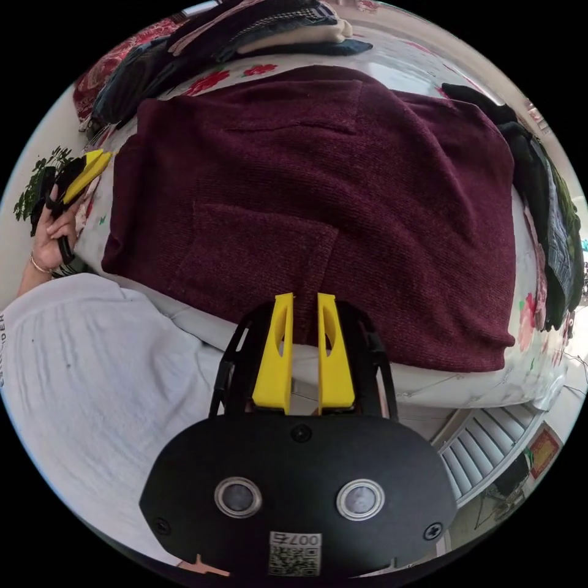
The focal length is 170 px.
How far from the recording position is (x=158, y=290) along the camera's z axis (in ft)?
0.650
